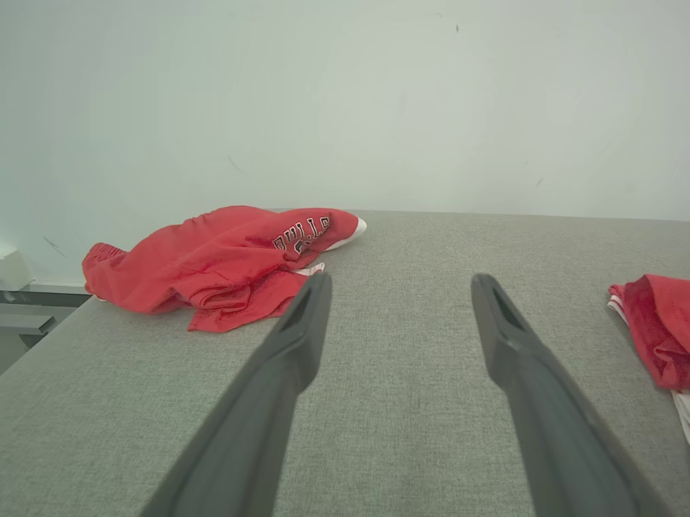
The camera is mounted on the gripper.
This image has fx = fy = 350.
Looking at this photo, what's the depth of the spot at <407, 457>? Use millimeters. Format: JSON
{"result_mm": 195}

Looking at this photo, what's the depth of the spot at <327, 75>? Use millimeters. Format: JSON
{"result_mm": 581}

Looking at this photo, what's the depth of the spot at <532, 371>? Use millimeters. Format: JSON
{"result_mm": 69}

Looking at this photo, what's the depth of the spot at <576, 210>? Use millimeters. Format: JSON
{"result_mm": 625}

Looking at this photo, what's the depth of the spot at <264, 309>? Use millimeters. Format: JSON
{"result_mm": 298}

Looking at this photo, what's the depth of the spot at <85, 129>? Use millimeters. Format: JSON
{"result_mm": 692}

